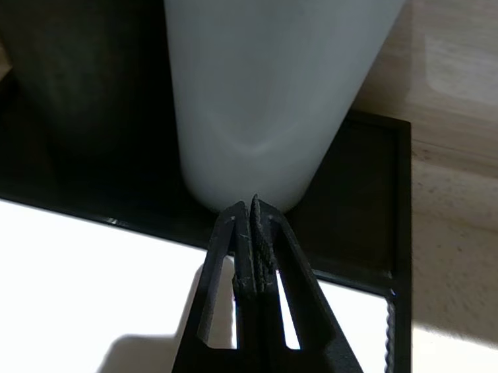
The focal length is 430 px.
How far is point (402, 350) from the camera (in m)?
0.157
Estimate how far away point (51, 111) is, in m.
0.168
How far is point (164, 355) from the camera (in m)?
0.151
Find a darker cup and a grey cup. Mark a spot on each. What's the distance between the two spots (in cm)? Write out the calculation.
Darker cup: pixel (75, 74), depth ~ 15.1 cm
Grey cup: pixel (252, 95), depth ~ 13.2 cm
Gap across the image ~ 6.2 cm
Depth gap = 15.1 - 13.2 = 1.9 cm
Total distance = sqrt(gap across the image**2 + depth gap**2) = sqrt(6.2**2 + 1.9**2) = 6.5 cm
